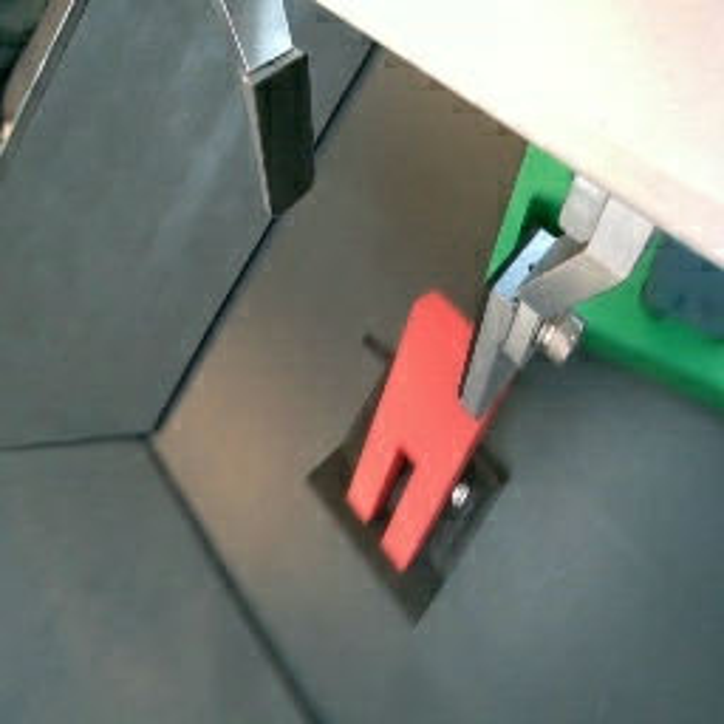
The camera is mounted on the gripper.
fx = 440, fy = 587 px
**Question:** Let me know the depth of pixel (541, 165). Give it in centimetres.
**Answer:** 31.2

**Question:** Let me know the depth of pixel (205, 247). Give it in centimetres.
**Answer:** 43.5

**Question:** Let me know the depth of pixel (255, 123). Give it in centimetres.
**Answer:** 14.1

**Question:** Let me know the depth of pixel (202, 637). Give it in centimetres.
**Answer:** 38.5

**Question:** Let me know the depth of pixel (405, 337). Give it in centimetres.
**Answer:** 27.6

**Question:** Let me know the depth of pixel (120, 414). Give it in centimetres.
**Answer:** 45.8

